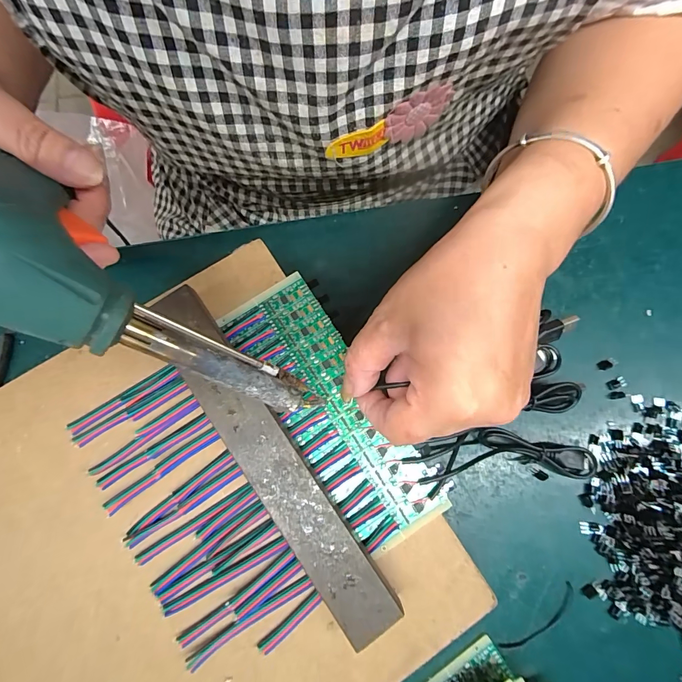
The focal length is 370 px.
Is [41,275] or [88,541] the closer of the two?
[41,275]

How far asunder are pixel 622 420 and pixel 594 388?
0.027 meters

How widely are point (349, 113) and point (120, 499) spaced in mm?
241

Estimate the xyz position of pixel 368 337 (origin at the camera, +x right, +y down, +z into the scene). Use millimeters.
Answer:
(13, -2, 183)

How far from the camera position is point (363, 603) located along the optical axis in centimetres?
18.5

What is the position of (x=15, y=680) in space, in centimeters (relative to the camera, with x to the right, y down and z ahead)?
(-16.9, 17.7, 19.1)

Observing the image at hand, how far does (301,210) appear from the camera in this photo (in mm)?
320

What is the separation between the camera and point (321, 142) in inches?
7.89

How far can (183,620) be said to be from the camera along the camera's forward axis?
0.198 meters

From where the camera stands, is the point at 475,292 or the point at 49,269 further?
the point at 475,292

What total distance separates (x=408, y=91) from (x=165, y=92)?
0.122 m

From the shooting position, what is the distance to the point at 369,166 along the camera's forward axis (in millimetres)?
230

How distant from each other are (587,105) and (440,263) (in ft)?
0.403

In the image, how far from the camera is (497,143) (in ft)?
1.105

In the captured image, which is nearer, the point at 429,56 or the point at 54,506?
the point at 429,56

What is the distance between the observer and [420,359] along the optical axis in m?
0.157

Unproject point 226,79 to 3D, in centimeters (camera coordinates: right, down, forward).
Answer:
(-5.6, -12.9, 18.1)

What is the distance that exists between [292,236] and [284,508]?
0.608ft

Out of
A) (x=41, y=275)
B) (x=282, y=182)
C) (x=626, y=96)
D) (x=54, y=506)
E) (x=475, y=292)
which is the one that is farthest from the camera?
(x=282, y=182)

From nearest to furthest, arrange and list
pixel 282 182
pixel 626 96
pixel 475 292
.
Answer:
pixel 475 292
pixel 626 96
pixel 282 182

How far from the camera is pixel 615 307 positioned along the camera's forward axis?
272 mm

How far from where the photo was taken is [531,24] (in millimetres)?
163

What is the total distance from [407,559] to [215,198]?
1.073 feet
